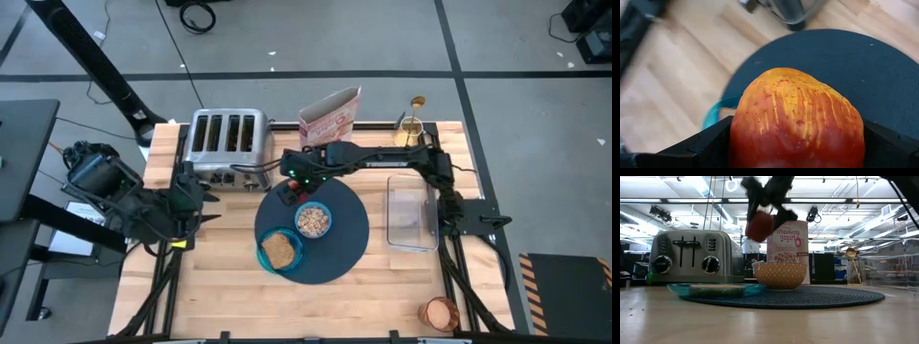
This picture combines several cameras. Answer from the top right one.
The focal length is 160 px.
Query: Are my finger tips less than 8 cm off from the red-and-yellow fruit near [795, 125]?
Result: Yes.
